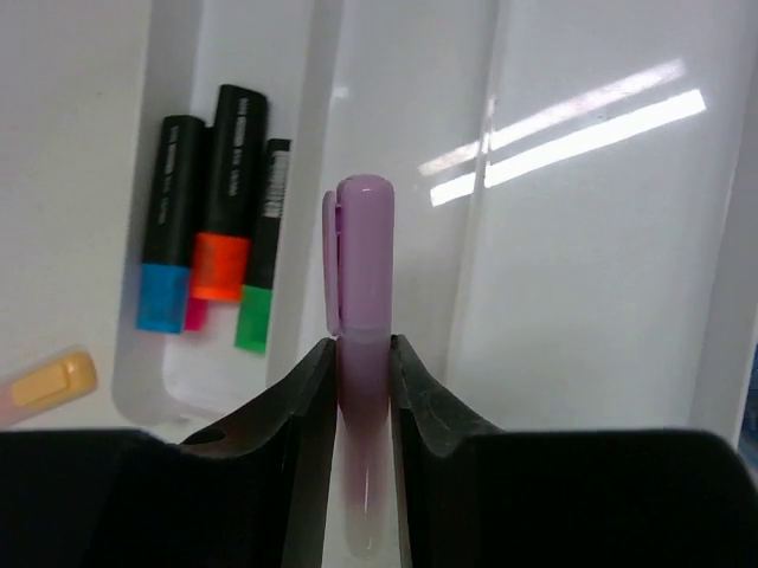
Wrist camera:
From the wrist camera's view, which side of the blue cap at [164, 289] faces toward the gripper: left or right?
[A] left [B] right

B

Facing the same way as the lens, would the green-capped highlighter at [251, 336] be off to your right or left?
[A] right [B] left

B

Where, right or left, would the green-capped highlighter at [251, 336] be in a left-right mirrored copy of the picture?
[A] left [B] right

B

